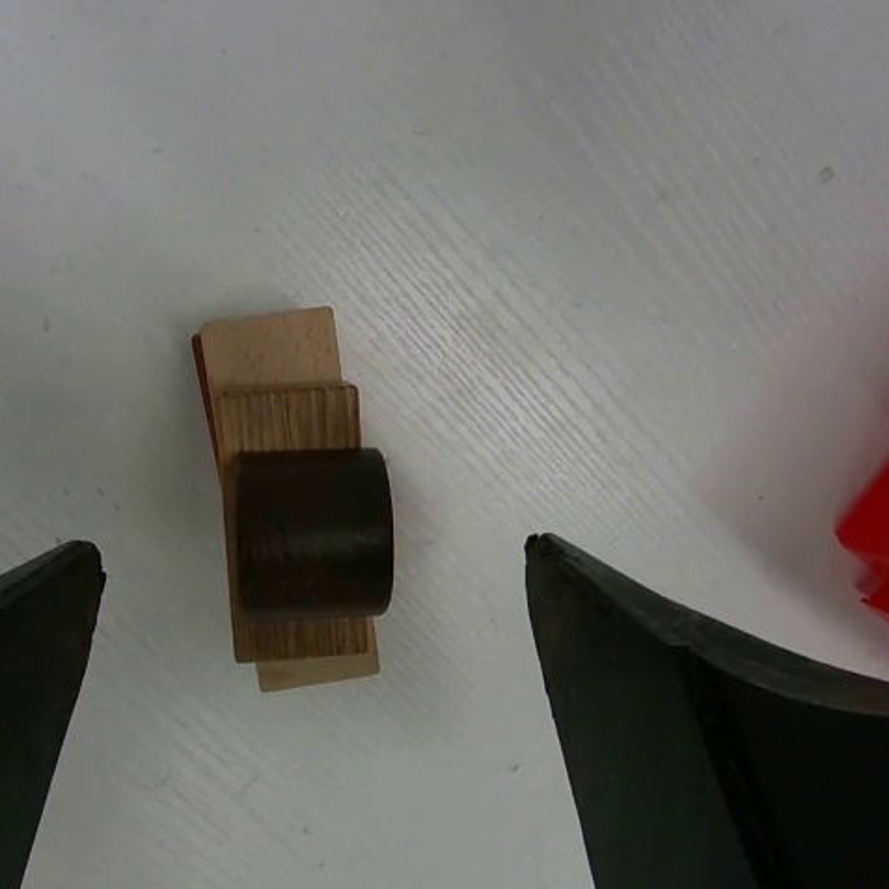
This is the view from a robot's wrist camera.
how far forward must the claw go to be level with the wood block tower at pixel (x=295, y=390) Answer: roughly 1.1 inches
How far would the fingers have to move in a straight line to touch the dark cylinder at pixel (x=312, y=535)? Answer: roughly 0.3 inches
